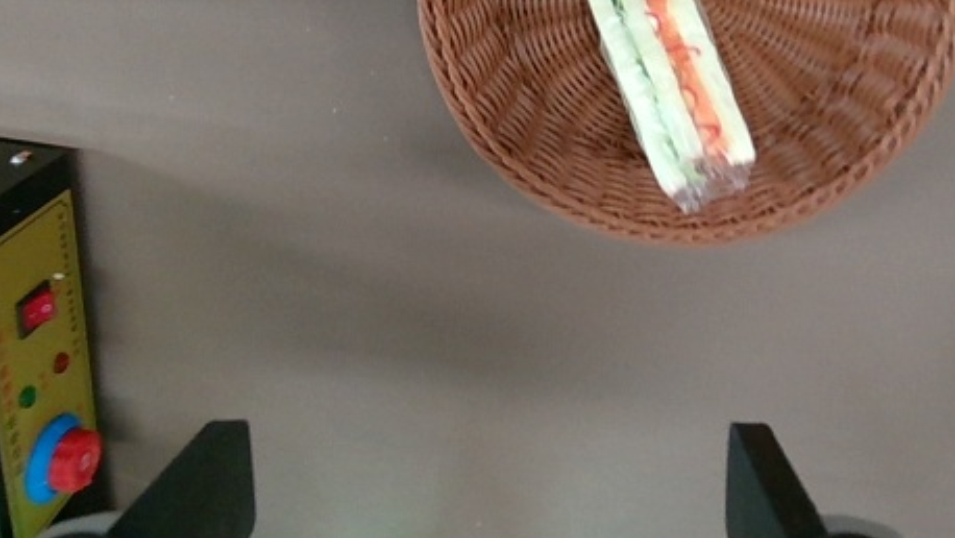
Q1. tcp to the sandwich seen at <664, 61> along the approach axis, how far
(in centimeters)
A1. 25.4

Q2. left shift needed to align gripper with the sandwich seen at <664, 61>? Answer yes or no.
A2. No

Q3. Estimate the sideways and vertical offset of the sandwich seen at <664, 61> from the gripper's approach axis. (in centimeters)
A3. right: 6.7, up: 6.8

